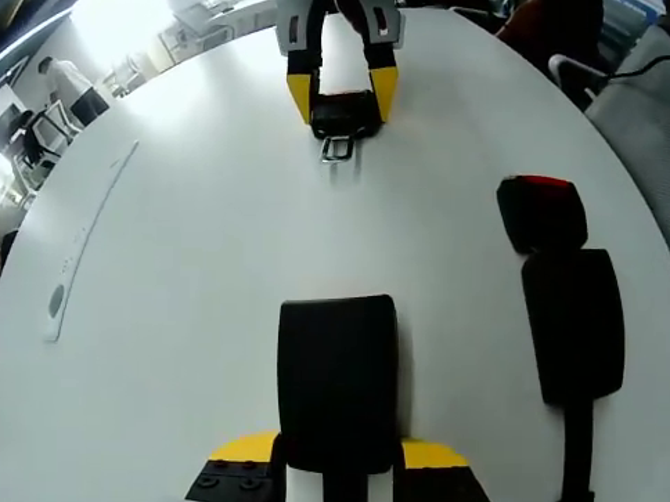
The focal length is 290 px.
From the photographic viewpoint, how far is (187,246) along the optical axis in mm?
201

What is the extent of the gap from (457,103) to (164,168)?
30.3 centimetres

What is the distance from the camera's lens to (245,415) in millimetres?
132

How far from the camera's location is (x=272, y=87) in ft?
1.024

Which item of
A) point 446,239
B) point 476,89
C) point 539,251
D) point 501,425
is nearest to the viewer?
point 501,425

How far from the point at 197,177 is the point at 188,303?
0.418 ft

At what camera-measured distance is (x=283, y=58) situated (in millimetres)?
369

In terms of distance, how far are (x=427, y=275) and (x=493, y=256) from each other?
4.3cm

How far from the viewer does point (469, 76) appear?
266mm

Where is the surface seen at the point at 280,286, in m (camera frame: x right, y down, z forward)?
(-0.032, 0.021, 0.168)

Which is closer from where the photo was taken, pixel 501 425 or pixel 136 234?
pixel 501 425

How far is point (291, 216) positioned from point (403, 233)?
0.074 metres

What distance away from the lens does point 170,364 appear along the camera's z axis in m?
0.155

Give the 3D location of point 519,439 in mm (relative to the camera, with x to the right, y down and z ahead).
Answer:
(93, 88, 101)

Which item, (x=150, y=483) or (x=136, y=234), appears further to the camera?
(x=136, y=234)

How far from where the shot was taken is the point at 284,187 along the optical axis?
210 mm

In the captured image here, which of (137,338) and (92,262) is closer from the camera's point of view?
(137,338)

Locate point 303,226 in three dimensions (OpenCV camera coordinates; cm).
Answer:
(-2.0, -1.6, 18.8)

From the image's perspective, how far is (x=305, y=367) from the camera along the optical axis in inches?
3.96

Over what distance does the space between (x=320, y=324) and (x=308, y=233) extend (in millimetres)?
88

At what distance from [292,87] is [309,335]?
0.201 m

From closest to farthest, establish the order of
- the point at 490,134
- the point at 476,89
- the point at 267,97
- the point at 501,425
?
the point at 501,425 → the point at 490,134 → the point at 476,89 → the point at 267,97

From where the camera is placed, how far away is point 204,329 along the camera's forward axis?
0.163 m
